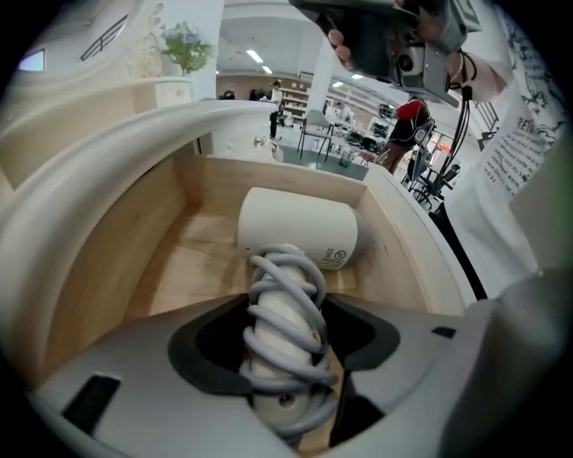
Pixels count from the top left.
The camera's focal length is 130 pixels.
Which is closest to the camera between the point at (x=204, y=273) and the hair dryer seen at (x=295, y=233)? the hair dryer seen at (x=295, y=233)
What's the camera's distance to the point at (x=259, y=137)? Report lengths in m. 0.318 m
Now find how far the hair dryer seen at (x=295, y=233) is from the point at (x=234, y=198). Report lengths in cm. 11.7 cm
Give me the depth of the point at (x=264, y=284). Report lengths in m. 0.080 m
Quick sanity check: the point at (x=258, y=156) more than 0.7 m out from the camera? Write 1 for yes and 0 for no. 0
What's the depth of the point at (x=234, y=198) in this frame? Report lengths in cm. 17.5 cm
